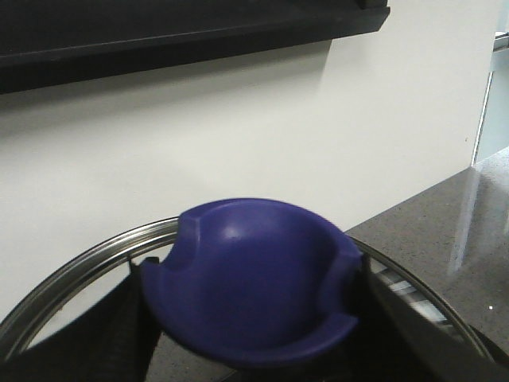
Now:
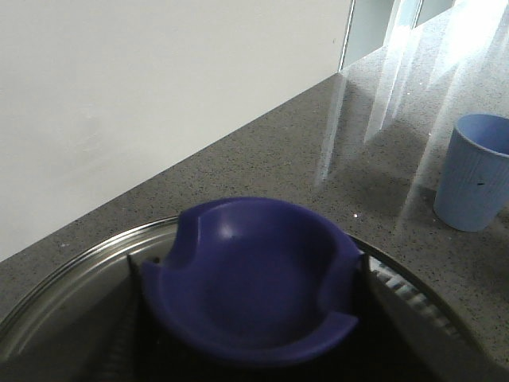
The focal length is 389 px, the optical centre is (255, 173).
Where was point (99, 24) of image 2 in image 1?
[279, 142]
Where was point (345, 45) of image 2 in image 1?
[478, 141]
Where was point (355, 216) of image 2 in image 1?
[491, 307]
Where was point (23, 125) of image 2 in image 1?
hidden
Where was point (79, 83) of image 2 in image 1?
[262, 183]
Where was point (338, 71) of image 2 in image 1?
[471, 165]
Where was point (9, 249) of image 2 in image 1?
hidden
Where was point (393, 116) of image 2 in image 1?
out of view
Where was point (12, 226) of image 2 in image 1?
hidden
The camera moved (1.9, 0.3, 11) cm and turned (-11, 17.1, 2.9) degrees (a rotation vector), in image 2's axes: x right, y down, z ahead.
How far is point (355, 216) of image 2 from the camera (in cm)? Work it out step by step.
Match in image 1: (491, 307)
Lens distortion: small
With the camera's turn undone = (491, 307) rotated by (11, -17.1, -2.9) degrees = (351, 209)
Disparity in y = 209 − 216 = -7 px, too small to triangulate
Depth by eye ≈ 41.5 cm
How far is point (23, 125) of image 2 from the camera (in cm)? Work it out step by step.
Match in image 1: hidden, so can't triangulate
Depth by eye ≈ 31.8 cm
